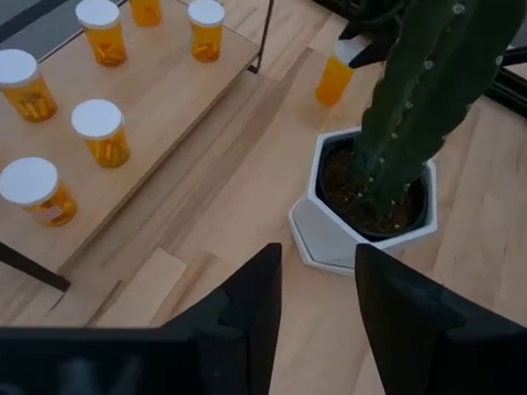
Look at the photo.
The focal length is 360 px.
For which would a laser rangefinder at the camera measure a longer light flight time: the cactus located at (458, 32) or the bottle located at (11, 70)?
the bottle
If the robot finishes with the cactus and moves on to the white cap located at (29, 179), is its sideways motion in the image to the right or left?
left
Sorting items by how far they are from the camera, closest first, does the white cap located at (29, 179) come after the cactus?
yes
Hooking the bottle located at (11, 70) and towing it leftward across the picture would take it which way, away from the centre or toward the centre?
away from the centre
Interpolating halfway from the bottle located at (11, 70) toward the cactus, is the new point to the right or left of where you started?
right
